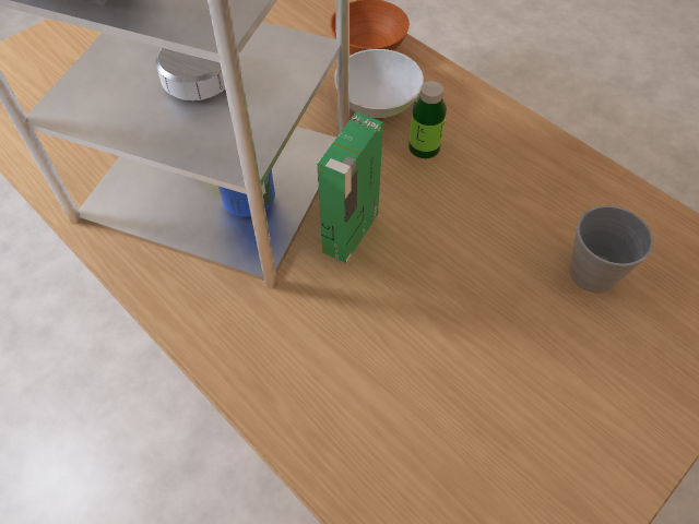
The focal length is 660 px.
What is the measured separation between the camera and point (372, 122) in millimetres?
761

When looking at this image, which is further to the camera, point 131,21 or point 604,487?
point 604,487

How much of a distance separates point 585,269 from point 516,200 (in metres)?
0.16

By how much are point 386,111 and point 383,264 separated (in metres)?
0.24

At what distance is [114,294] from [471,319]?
453mm

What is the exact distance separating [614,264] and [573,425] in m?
0.19

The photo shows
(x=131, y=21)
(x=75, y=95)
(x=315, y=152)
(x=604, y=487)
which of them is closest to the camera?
(x=131, y=21)

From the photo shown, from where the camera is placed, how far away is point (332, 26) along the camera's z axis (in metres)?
1.06

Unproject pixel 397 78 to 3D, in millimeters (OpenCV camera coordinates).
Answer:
(75, -289, 1038)

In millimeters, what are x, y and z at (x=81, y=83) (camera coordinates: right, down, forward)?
(-319, -212, 786)

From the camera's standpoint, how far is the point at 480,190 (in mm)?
931

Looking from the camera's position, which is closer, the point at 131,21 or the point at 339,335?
the point at 131,21

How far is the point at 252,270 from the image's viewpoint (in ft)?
2.77

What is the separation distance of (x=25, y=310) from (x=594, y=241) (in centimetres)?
126.7

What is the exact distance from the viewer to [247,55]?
81.4cm

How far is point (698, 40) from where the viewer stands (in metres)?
2.06

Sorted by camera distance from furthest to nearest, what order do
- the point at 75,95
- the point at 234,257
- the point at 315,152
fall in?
1. the point at 315,152
2. the point at 234,257
3. the point at 75,95

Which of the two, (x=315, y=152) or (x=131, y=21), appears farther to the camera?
(x=315, y=152)

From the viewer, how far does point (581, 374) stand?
30.50 inches

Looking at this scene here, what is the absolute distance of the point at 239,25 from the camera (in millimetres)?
571

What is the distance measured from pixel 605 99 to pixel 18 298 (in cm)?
165.6

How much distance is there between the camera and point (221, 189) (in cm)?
85.8

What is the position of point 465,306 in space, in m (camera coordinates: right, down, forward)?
(0.146, 0.055, 0.826)
